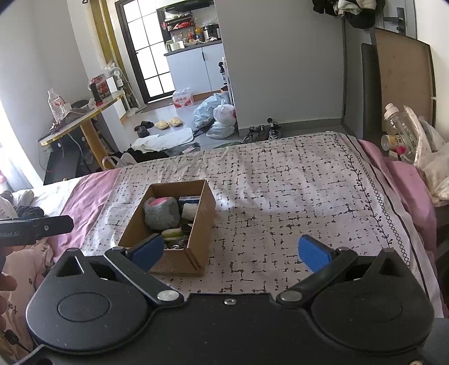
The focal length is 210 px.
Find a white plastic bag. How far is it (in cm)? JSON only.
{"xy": [225, 112], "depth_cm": 161.1}
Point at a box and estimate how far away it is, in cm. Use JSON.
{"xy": [189, 261], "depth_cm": 34.1}
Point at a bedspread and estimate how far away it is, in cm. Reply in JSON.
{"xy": [317, 185], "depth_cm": 51.9}
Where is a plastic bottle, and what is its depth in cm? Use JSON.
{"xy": [58, 108], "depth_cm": 78.1}
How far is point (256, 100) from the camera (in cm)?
153.2
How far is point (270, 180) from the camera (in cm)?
57.7
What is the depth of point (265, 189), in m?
0.555
